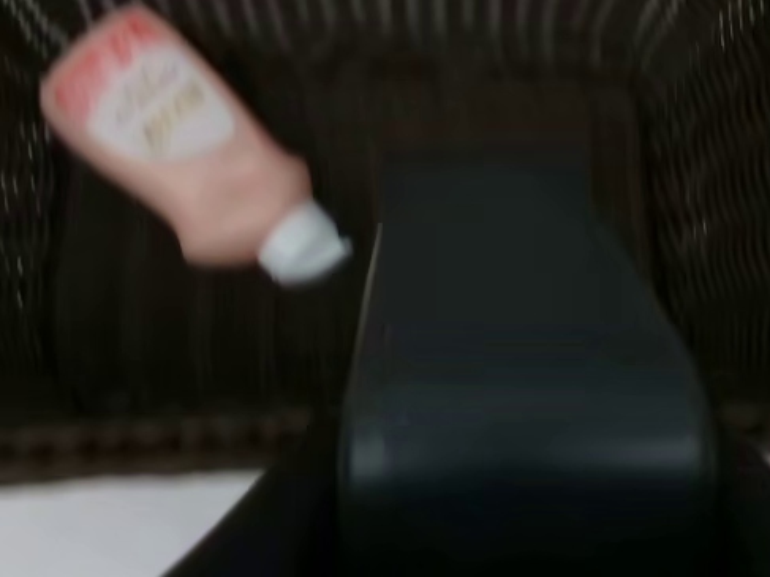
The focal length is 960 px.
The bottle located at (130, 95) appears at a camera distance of 33.8 centimeters.
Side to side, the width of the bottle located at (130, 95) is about 4.9 centimeters.
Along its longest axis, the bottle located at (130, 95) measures 11.8 centimeters.
